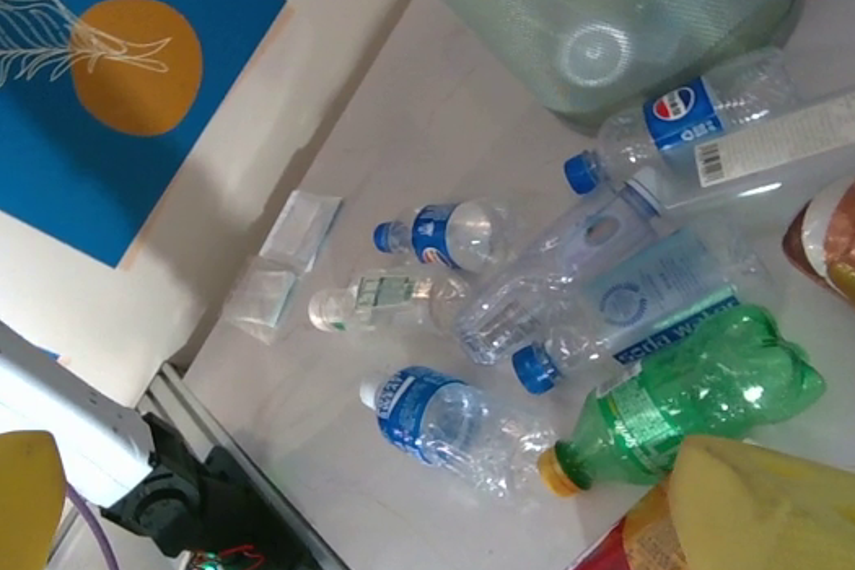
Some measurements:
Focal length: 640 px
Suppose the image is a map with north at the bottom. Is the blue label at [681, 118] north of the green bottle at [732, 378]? No
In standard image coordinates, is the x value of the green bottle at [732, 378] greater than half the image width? Yes
